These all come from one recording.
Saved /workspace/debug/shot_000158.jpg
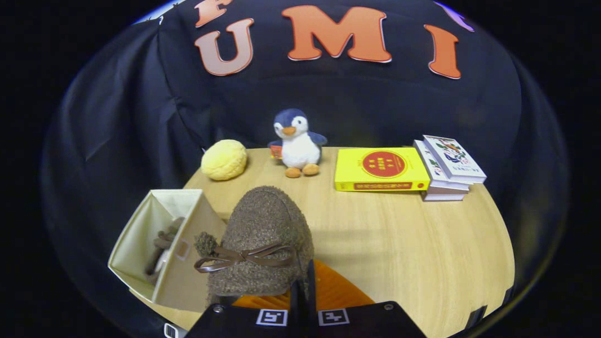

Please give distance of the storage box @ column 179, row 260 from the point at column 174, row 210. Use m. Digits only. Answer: 0.206
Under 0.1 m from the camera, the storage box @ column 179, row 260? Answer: no
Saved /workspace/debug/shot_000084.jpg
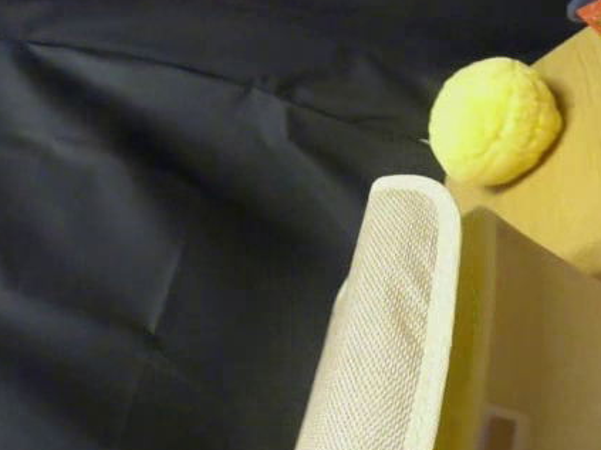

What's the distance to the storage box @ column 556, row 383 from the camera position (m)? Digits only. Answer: 0.185
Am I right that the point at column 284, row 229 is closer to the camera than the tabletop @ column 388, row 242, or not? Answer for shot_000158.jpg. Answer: yes
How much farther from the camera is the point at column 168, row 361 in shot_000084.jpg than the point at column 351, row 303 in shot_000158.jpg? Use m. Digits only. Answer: 0.670
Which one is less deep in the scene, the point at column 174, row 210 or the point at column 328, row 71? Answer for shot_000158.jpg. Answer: point at column 174, row 210
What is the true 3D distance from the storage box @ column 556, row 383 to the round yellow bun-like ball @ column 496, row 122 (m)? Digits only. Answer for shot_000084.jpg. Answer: 0.348
